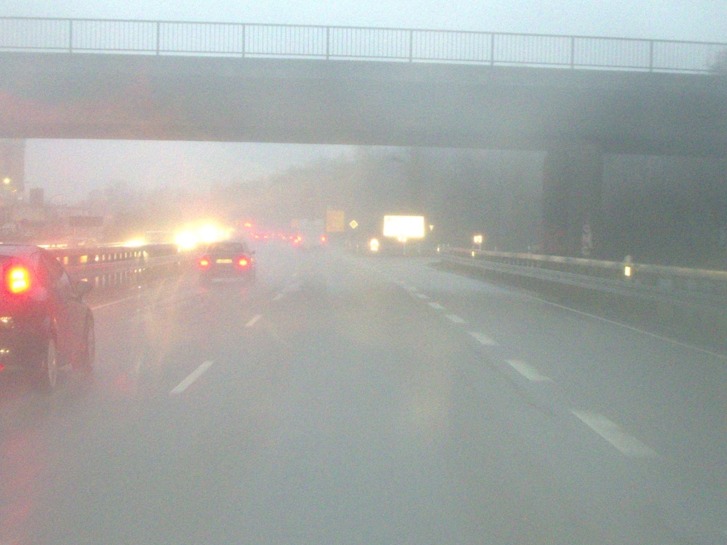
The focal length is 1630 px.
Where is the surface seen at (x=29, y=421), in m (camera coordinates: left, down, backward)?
(2.82, 1.25, -13.73)

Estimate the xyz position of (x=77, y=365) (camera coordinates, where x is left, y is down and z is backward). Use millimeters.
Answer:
(2466, 795, -14051)

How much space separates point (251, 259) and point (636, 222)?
59.6 ft

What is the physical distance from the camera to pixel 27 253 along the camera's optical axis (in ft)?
45.1

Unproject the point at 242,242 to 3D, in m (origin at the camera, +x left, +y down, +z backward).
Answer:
(3.75, -0.94, -50.66)

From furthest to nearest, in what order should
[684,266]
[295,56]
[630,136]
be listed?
[630,136] → [295,56] → [684,266]

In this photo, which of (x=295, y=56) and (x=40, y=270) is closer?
(x=40, y=270)

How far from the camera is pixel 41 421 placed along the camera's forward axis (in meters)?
13.7

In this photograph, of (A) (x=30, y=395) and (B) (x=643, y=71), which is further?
(B) (x=643, y=71)

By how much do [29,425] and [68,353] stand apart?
0.68 metres

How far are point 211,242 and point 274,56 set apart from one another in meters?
6.83

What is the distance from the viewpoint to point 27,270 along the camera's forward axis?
13.9 m

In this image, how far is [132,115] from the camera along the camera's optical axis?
48.6m

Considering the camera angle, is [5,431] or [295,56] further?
[295,56]

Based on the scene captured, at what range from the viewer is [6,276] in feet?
45.4

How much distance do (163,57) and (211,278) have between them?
25.1 feet

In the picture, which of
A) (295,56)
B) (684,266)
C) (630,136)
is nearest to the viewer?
(684,266)

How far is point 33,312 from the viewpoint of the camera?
1381 centimetres

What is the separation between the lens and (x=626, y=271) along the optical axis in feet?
115

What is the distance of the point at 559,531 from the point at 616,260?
1068 inches

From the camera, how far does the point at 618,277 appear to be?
35.1 meters

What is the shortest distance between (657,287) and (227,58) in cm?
1669

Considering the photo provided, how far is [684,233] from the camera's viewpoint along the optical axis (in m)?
35.0
